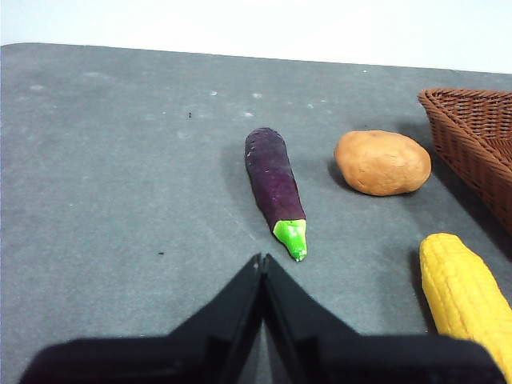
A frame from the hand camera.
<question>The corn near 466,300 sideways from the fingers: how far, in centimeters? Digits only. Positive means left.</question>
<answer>-12</answer>
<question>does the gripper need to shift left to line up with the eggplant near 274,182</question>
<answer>no</answer>
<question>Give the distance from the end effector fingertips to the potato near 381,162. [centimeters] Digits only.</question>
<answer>23</answer>
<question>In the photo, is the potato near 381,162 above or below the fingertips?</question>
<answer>above</answer>
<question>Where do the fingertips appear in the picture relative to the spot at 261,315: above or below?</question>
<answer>above</answer>
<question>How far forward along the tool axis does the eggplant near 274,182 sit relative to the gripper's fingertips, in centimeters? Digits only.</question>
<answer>18</answer>
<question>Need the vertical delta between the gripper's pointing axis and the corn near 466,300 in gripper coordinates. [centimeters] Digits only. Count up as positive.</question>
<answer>-6</answer>
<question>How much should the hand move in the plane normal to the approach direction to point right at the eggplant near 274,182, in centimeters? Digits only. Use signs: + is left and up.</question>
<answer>[-1, -3]</answer>
